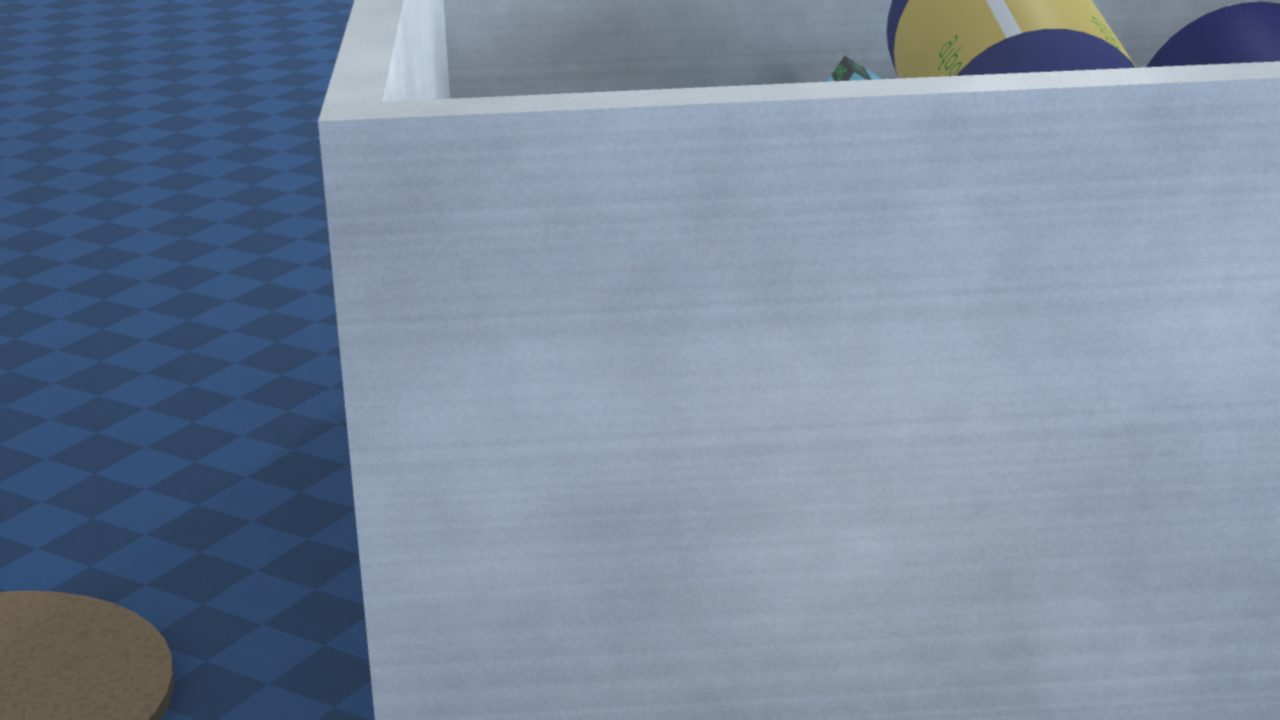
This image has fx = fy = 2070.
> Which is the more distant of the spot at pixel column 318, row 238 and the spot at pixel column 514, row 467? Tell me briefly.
My answer is the spot at pixel column 318, row 238.
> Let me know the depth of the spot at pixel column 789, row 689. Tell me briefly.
442 mm or so.
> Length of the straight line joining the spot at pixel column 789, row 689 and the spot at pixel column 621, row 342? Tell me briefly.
Approximately 89 mm.
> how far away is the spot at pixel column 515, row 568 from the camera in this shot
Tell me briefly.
Somewhere near 427 mm.
